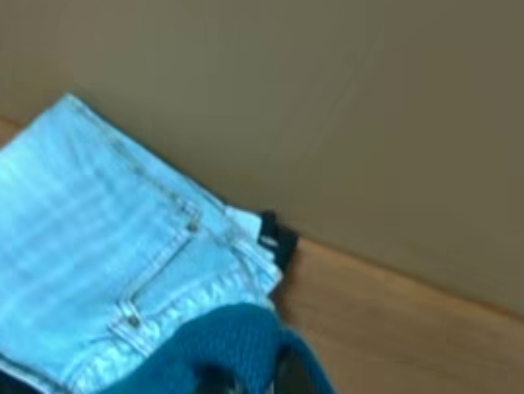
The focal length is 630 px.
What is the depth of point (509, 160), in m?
0.503
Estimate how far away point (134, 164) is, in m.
0.576
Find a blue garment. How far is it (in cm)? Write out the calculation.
Pixel: (76, 251)
Opposite edges: (10, 372), (158, 160)
Size in the image = sqrt((158 - 10)^2 + (372 - 160)^2) = 259 px
Real size: about 21.8 cm
Distance from the camera = focal length * real size / size in the image = 630 * 21.8 / 259 = 53.0 cm
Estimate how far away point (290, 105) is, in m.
0.538
